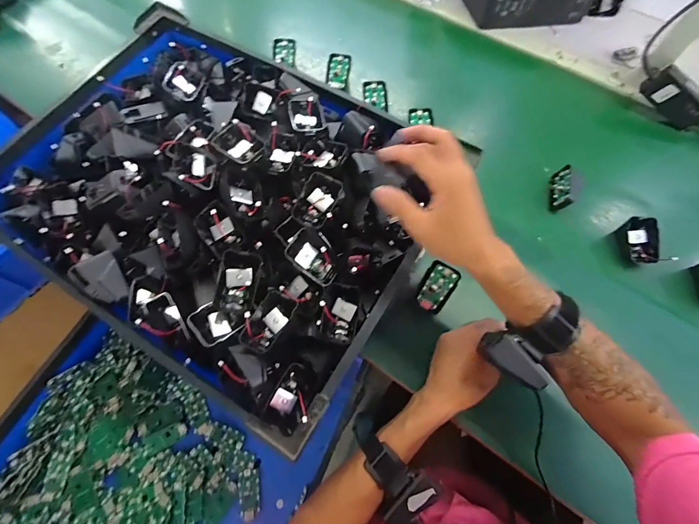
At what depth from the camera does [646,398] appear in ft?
0.993

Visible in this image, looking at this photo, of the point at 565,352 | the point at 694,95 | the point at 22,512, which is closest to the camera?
the point at 565,352

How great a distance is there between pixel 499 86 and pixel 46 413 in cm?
102.7

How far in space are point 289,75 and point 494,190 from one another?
1.806 ft

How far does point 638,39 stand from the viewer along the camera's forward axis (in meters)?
0.767

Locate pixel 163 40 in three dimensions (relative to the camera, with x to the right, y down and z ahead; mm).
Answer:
(-335, -400, 610)

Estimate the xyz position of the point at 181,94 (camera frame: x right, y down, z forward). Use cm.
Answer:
(-26.2, -26.2, 52.9)

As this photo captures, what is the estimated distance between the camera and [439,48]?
2.517 ft

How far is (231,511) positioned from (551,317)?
1.723ft

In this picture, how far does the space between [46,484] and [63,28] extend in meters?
0.882

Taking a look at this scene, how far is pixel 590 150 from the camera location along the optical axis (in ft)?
2.254

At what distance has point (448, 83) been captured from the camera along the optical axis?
0.790 metres

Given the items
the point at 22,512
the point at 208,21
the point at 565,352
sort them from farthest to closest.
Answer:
the point at 208,21
the point at 22,512
the point at 565,352

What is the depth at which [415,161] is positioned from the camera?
1.040 feet

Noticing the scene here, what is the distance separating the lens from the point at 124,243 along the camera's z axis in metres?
0.447

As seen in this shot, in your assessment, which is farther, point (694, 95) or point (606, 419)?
point (694, 95)

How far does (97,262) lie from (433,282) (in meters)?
0.425

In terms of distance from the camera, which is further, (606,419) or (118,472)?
(118,472)

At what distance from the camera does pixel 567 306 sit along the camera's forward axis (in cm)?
32.3

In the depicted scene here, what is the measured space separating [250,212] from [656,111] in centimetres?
73.5

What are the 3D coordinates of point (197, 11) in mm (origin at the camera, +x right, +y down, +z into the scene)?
(-795, -1311, 1768)

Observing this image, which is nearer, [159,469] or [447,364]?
[447,364]

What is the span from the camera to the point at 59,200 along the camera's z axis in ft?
1.538
